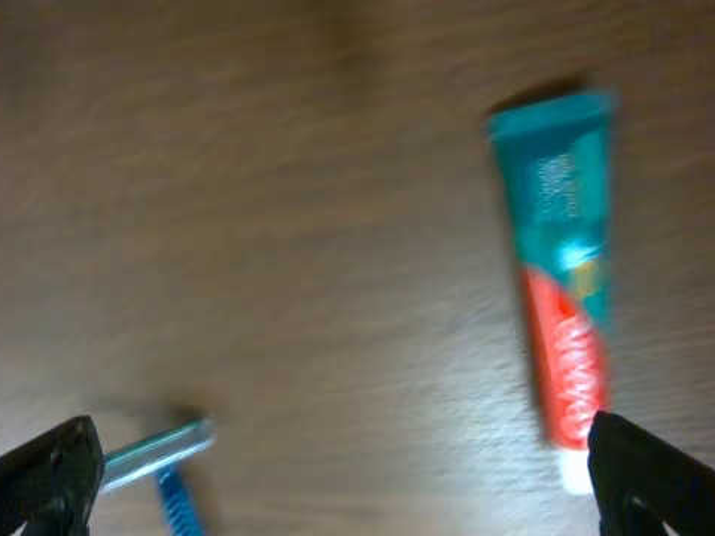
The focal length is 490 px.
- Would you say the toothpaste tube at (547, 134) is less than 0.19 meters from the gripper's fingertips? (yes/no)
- Yes.
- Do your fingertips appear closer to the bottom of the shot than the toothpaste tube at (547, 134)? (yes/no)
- Yes.
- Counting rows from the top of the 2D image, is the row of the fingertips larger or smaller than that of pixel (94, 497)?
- Smaller.
